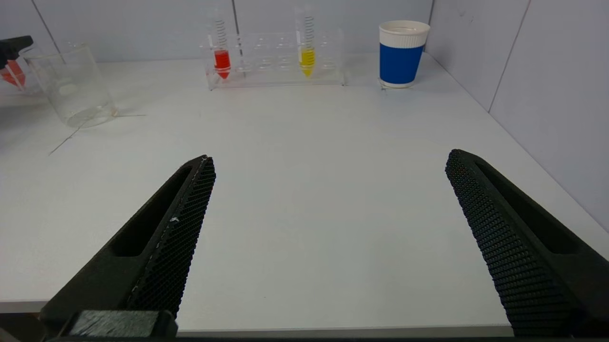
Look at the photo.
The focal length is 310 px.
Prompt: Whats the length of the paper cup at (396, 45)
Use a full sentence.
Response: The longest visible dimension of the paper cup at (396, 45) is 109 mm.

